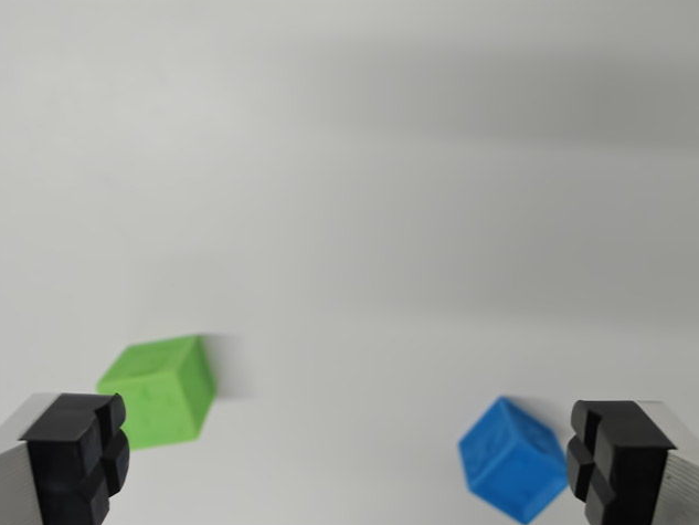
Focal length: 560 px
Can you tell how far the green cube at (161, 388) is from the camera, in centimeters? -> about 37.6 centimeters
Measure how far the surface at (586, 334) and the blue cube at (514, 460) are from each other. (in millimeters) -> about 108 millimeters
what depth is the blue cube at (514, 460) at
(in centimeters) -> about 39.3 centimeters
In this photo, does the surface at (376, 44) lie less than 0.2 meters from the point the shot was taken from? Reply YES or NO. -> NO
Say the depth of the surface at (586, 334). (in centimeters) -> about 41.6 centimeters
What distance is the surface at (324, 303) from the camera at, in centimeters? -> about 41.2 centimeters
